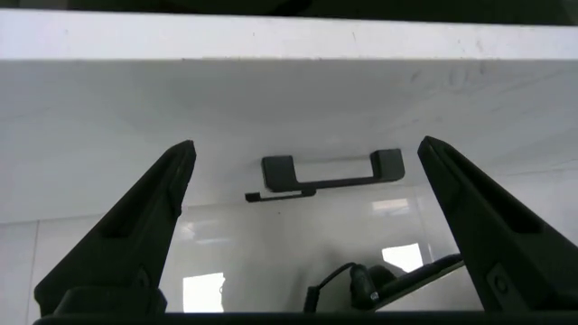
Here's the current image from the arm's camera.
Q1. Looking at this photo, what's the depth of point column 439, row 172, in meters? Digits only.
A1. 0.106

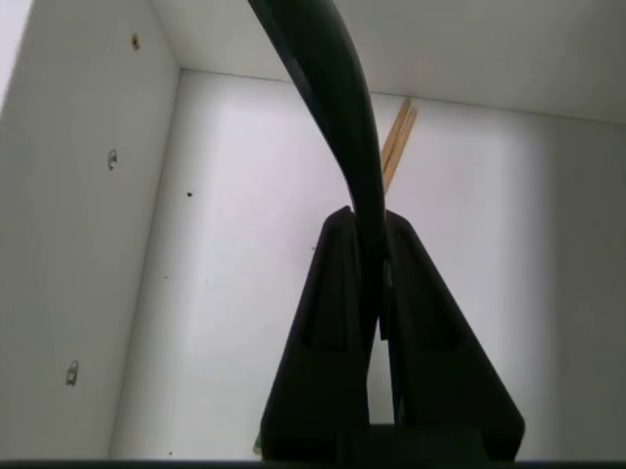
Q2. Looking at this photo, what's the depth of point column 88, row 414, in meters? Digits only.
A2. 0.207

